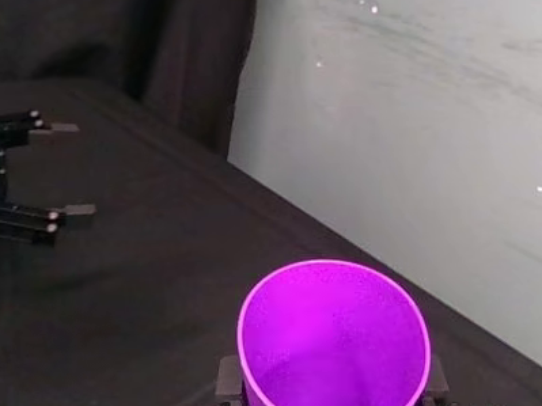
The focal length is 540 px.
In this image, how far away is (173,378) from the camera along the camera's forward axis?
381 mm

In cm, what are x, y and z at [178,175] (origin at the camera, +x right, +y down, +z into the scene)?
(-10.7, -3.2, 62.8)

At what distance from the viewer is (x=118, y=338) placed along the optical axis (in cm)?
40.4

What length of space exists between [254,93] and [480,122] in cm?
45.0

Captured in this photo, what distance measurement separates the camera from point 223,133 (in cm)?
87.9

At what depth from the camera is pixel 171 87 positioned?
929mm

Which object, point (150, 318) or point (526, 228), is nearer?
point (150, 318)

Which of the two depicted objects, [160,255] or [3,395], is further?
[160,255]

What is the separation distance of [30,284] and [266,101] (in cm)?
63.7

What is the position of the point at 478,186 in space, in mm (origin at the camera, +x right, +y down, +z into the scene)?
(285, -22, 721)

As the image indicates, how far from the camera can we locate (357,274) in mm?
175

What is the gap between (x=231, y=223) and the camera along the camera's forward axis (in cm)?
56.1

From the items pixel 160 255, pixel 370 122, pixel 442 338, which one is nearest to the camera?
pixel 442 338

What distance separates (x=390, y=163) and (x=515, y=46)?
0.820ft

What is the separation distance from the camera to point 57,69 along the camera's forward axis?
2.670 ft

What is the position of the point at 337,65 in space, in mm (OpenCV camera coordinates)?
(107, -219, 852)

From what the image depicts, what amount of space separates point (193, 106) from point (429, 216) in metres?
0.433

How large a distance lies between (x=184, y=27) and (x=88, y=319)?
594mm

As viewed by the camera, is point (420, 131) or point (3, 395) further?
point (420, 131)

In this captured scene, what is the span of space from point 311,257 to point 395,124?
1.147 feet

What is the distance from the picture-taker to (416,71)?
2.469 ft

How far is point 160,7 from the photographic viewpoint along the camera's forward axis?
84.8 cm

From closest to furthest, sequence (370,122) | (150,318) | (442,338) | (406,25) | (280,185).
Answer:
(150,318), (442,338), (406,25), (370,122), (280,185)
